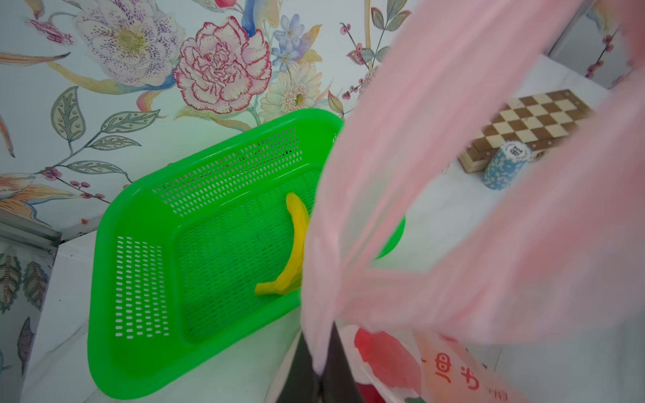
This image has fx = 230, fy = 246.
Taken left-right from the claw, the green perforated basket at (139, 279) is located 0.244 m to the left.
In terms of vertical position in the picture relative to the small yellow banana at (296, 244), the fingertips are further down.
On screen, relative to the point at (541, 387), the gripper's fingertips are higher.
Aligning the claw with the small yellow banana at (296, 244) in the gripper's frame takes 0.029 m to the left and 0.119 m down.
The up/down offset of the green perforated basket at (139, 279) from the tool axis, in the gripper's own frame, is 0.148 m down.
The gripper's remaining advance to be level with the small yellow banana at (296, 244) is 0.204 m.
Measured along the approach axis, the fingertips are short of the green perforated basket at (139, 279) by 0.172 m.
